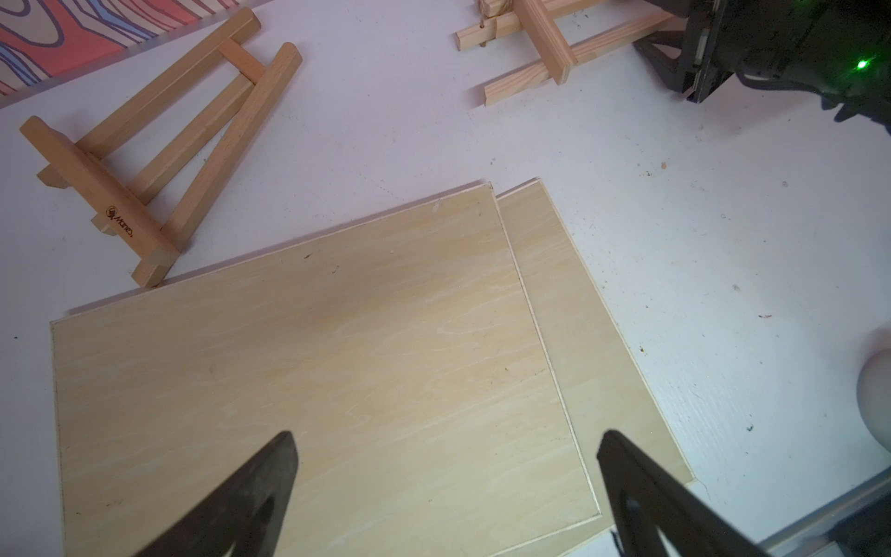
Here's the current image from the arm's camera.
Input: how much left or right till im lined up with the small brown easel at pixel x=246, y=101
(in m)
Output: Left: 0.210m.
Input: Before grasping the large pale wooden board at pixel x=363, y=339, should you move the gripper right? True or false?
Output: False.
Input: vertical distance from gripper axis to the small brown easel at pixel x=246, y=101 (gripper frame)? (in m)
Output: Up: 0.092m.
Input: I need the approach-axis distance from the fingertips to the small brown easel at pixel x=246, y=101. (in m)
Output: Roughly 0.305m.
